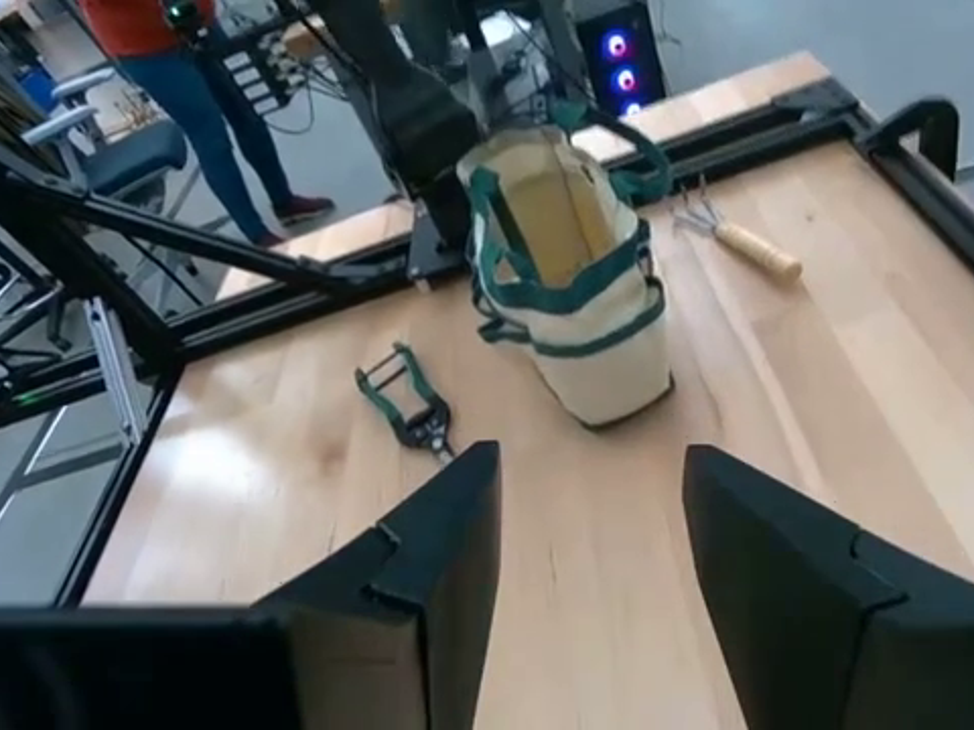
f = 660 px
To line the gripper up with the wooden handle seen at (x=782, y=266), it needs to move 169 mm right.
For the fingertips to be even with the bag seen at (x=571, y=301), the arm must advance 256 mm.
